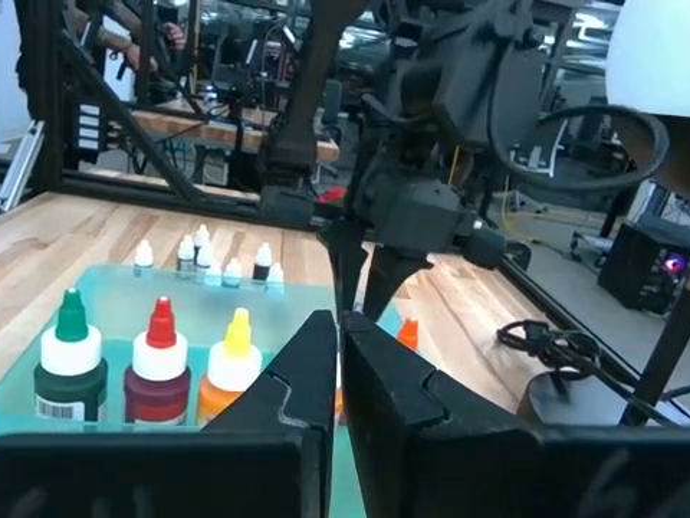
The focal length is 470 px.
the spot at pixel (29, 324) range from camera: 15.1 inches
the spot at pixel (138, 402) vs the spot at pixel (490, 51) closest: the spot at pixel (138, 402)
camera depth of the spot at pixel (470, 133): 10.5 inches
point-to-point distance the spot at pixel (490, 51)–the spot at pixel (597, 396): 11.9 inches
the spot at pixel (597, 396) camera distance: 16.2 inches
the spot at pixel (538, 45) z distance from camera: 10.8 inches
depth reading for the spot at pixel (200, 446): 1.3 inches
